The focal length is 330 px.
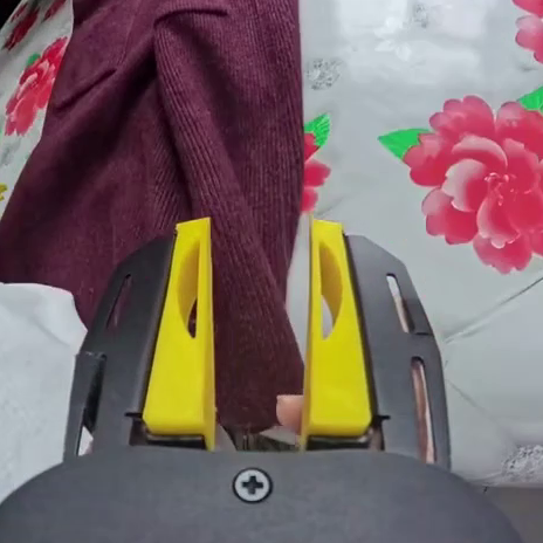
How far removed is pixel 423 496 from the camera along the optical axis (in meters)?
0.048

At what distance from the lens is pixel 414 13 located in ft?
0.708

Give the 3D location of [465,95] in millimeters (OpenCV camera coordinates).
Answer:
(147, -124, 198)

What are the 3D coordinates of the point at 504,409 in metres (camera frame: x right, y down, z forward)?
(0.143, 0.087, 0.167)

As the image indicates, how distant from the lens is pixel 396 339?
7.9cm

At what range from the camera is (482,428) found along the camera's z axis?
17.0cm

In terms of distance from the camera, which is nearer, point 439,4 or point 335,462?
point 335,462

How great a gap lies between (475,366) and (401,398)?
0.146 metres

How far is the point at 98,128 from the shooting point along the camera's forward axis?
0.267 m

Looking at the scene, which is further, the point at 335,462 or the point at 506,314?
the point at 506,314

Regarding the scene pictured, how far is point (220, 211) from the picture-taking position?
21.2 cm

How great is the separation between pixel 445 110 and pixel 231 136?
0.535 feet

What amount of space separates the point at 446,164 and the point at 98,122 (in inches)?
11.87

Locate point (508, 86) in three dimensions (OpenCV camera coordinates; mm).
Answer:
(184, -131, 187)

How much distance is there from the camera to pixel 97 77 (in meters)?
0.294

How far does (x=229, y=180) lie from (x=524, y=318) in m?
0.214

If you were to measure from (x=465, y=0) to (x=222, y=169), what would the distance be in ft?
0.885

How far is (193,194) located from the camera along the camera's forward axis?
8.61 inches

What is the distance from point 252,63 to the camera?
0.239 metres

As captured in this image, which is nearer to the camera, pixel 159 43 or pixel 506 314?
pixel 506 314

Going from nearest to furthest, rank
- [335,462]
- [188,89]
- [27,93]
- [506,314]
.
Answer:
[335,462] < [506,314] < [188,89] < [27,93]

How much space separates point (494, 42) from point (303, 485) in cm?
31.4

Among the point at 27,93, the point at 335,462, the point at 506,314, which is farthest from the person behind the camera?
the point at 27,93
